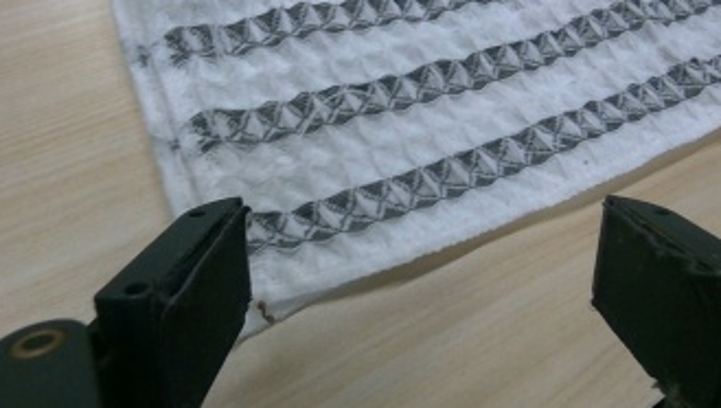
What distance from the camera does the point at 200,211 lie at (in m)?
0.091

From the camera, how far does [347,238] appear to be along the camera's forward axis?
13.3 centimetres

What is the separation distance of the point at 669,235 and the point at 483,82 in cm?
10.0

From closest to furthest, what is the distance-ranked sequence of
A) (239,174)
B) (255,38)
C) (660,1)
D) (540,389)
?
1. (540,389)
2. (239,174)
3. (255,38)
4. (660,1)

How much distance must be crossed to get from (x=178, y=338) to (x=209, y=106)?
0.096m

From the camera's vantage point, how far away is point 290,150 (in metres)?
0.145

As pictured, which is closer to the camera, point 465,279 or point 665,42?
point 465,279

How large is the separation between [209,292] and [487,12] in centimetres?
15.0

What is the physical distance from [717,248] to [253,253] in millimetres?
103

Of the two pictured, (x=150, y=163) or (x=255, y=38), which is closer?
(x=150, y=163)

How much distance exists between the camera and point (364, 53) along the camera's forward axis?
162mm

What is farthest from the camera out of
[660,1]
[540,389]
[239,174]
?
[660,1]

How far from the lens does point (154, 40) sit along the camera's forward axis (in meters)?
0.158

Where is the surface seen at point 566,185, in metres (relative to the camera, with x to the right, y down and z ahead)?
(0.065, -0.006, 0.146)

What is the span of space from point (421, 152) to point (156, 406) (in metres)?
0.102

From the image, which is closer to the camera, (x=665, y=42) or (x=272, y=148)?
(x=272, y=148)

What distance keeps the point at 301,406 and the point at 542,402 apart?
60 mm

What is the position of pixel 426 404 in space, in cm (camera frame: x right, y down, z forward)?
(1.6, 4.9, 11.7)

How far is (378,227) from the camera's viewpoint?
0.136 metres

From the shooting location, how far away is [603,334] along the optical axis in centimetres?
12.7

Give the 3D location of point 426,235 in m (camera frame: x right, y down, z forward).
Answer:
(0.019, 0.009, 0.135)

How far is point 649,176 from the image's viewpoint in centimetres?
15.0

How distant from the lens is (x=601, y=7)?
18.2cm
